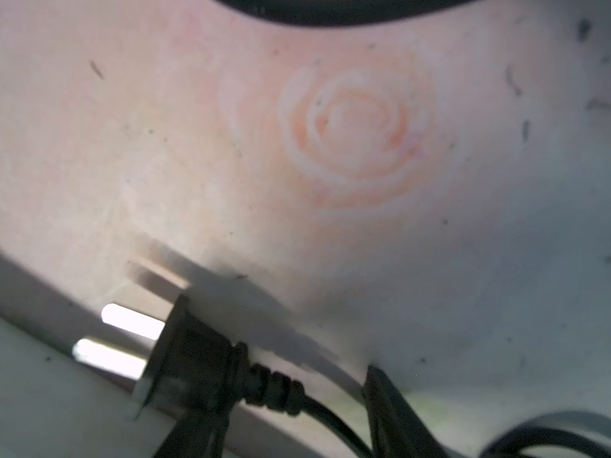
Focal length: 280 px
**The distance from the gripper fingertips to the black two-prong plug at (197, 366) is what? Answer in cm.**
3.4

